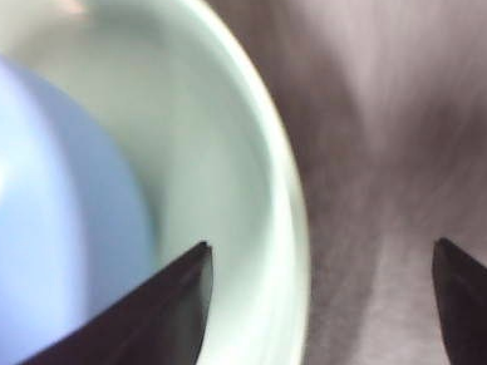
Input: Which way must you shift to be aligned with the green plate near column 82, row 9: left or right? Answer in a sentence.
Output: It's left for the green plate.
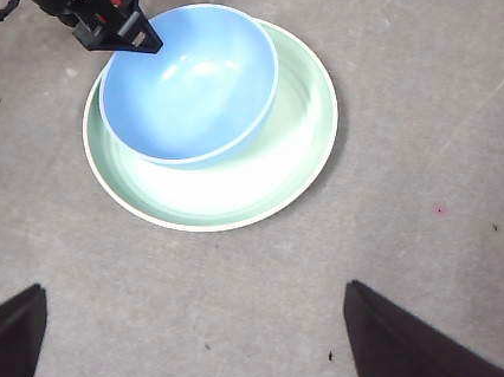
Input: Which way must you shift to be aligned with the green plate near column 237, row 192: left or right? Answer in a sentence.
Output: It's right for the green plate.
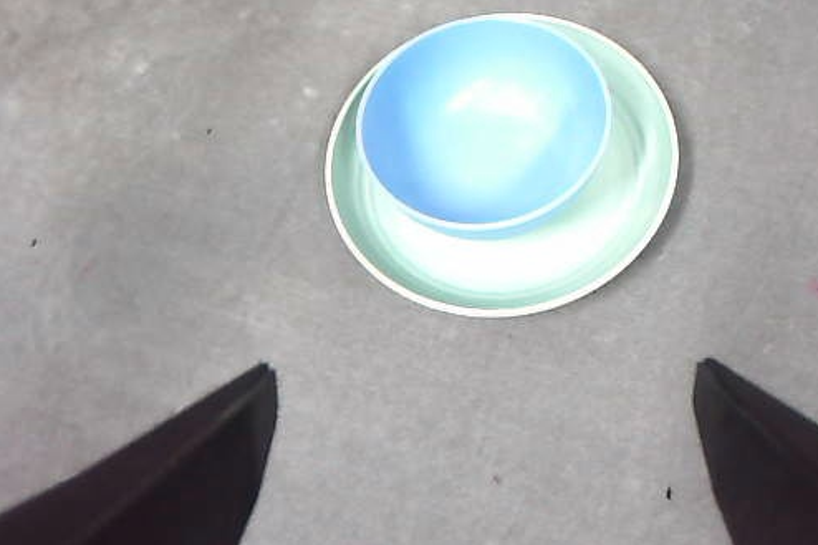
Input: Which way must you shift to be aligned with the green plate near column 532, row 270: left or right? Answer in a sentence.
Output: It's right for the green plate.
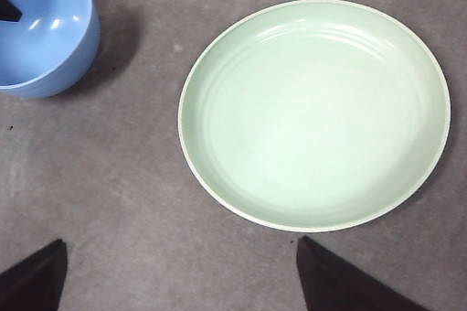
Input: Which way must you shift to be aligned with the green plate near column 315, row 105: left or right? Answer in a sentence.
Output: It's right for the green plate.
